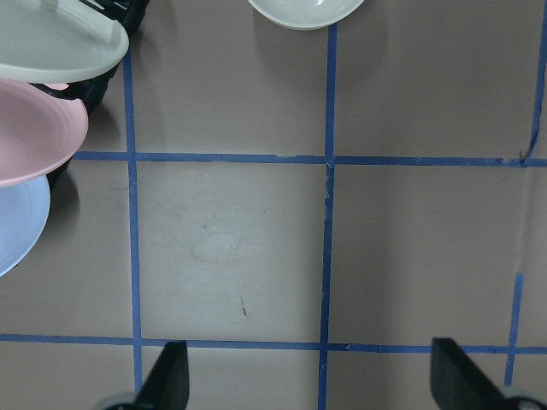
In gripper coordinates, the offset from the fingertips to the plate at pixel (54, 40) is 23.8 cm to the left, 19.7 cm up and 26.1 cm forward.
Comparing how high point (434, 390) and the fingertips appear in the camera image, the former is lower.
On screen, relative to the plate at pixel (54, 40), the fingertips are lower.
